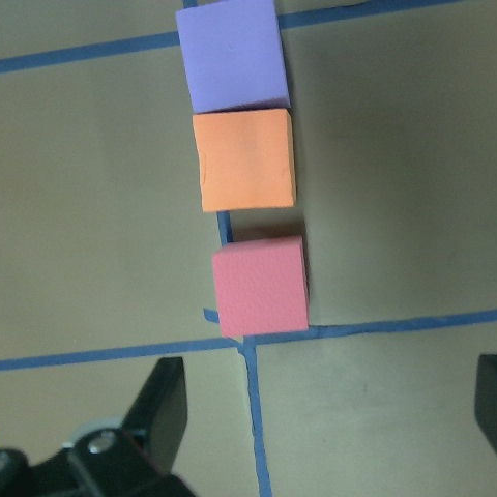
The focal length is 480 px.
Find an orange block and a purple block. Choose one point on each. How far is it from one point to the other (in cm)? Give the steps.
Orange block: at (244, 147), depth ≈ 30.1 cm
Purple block: at (229, 38), depth ≈ 28.6 cm
Gap in the image plane ≈ 6.2 cm
Depth gap = 30.1 − 28.6 = 1.5 cm
Straight-line distance = √(gap in the image plane² + depth gap²) = √(6.2² + 1.5²) = 6.4 cm
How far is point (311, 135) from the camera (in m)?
0.357
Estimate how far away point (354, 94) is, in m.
0.350
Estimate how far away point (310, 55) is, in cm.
34.7
